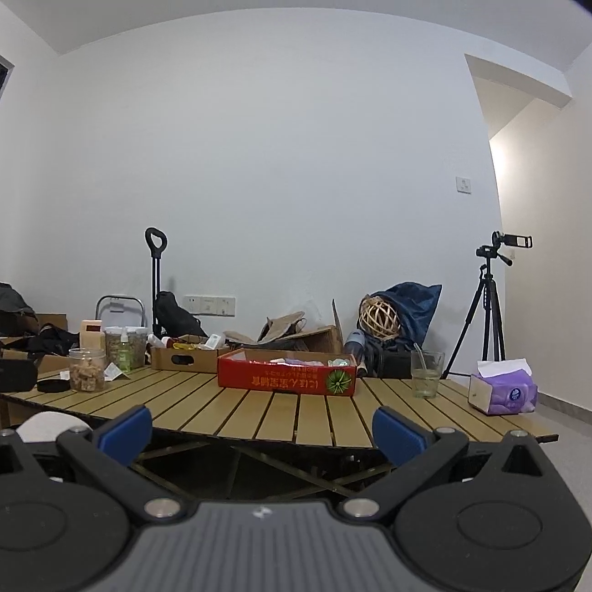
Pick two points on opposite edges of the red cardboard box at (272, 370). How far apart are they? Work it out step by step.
Actual span ~ 32.3 cm
Edges: (218, 368), (355, 375)
Span in the image = sqrt((355 - 218)**2 + (375 - 368)**2) = 137 px
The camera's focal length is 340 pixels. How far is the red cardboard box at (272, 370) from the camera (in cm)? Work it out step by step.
Depth = focal length * actual span / span in the image = 340 * 32.3 / 137 = 80.2 cm
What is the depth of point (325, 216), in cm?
152.8
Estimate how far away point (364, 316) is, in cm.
140.5
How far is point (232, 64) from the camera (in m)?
1.526
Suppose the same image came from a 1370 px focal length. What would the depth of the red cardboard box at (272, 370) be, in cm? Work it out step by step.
Depth = focal length * actual span / span in the image = 1370 * 32.3 / 137 = 323.0 cm
